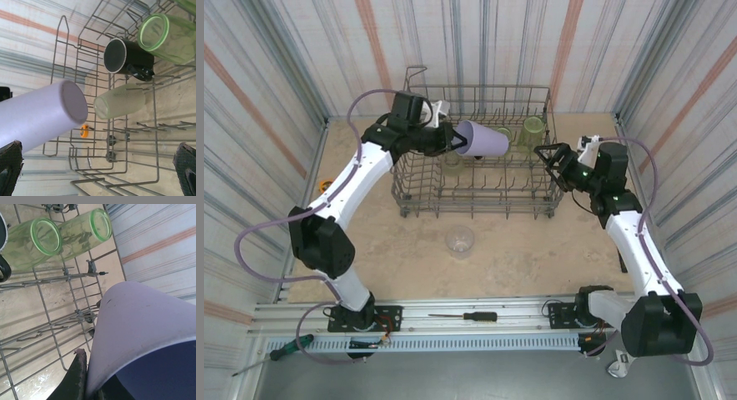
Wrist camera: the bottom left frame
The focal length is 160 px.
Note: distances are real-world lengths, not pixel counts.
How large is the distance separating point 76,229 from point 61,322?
222mm

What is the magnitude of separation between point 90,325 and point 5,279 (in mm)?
289

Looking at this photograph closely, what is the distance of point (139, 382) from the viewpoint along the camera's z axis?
12.4 cm

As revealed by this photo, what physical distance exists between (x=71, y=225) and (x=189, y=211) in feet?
1.569

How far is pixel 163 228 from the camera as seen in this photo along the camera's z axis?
0.625 meters

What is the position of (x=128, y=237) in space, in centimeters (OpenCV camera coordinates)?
(13.4, -28.7, 71.2)

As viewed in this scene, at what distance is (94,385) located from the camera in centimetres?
6.4

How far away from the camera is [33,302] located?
359 mm

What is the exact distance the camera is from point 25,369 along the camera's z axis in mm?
320

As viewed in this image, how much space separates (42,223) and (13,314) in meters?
0.188

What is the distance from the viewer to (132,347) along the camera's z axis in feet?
0.204

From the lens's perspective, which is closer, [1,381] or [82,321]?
[1,381]

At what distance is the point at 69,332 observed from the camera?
1.384 feet

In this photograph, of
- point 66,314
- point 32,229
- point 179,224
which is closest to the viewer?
point 32,229

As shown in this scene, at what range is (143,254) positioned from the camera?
2.282 ft

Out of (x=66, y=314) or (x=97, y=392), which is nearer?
(x=97, y=392)

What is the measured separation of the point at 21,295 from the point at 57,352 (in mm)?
161

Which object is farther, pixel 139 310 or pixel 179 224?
pixel 179 224

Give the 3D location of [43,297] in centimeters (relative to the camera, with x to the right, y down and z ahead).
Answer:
(-12.2, -1.0, 34.6)

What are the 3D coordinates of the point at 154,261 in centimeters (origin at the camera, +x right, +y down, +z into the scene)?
(23.3, -16.9, 67.8)

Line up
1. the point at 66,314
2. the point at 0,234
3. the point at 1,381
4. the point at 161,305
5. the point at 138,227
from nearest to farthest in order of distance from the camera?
the point at 161,305 → the point at 0,234 → the point at 1,381 → the point at 66,314 → the point at 138,227

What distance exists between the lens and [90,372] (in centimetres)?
7.3

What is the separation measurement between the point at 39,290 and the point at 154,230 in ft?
1.748
